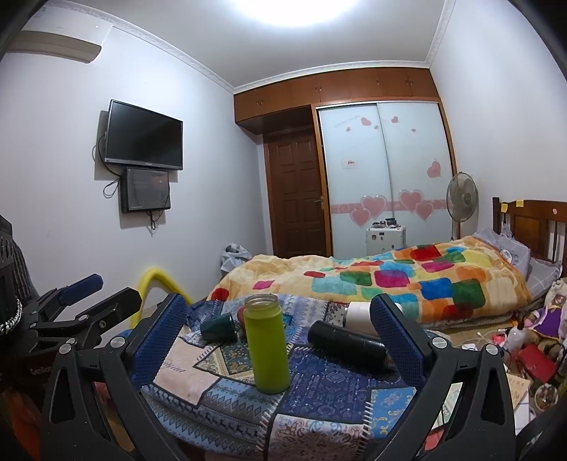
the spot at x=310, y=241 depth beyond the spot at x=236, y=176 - 1.7 ft
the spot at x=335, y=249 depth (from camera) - 7.7 ft
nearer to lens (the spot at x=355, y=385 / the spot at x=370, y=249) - the spot at x=355, y=385
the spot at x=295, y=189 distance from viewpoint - 9.9 ft
